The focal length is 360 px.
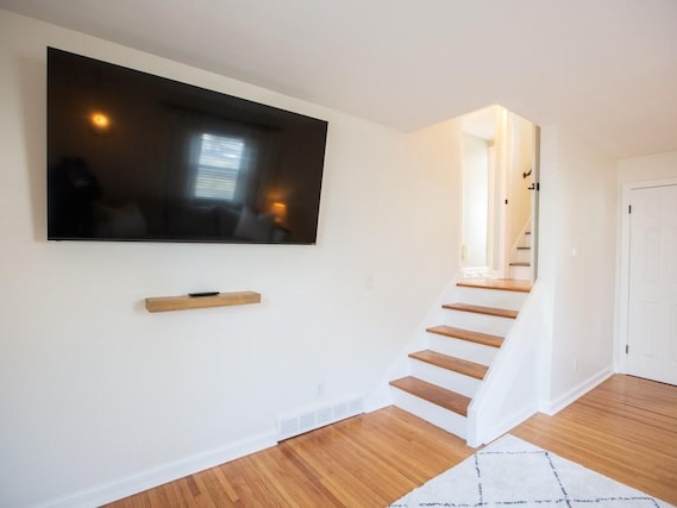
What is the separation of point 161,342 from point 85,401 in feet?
1.40

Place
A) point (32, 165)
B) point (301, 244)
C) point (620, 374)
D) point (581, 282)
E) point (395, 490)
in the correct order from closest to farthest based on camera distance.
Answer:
point (32, 165), point (395, 490), point (301, 244), point (581, 282), point (620, 374)

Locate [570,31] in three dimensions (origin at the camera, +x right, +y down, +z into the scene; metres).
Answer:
(1.06, -1.02, 1.64)

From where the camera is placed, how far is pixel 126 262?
191 cm

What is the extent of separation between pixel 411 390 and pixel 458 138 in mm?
2459

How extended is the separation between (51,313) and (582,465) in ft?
10.2

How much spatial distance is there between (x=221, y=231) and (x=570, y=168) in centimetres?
296

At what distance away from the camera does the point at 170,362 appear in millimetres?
2053

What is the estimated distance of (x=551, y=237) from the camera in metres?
2.98

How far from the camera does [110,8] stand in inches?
61.5

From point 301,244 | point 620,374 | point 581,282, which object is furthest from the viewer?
point 620,374

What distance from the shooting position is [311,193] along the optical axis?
7.85 feet

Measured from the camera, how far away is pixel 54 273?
1741 mm

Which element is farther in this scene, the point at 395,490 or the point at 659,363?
the point at 659,363

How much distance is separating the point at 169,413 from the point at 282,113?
1863 mm

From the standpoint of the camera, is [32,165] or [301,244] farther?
[301,244]

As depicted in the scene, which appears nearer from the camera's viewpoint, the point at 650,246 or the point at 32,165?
the point at 32,165

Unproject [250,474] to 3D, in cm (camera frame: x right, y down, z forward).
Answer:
(-52, 130, 213)

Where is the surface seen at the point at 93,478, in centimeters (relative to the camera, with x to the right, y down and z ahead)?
(-125, 115, 184)

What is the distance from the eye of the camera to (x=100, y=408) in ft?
6.09

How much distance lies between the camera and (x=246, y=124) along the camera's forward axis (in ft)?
6.68

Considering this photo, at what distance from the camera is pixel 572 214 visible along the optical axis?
3.18m

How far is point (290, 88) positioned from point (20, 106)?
1.37m
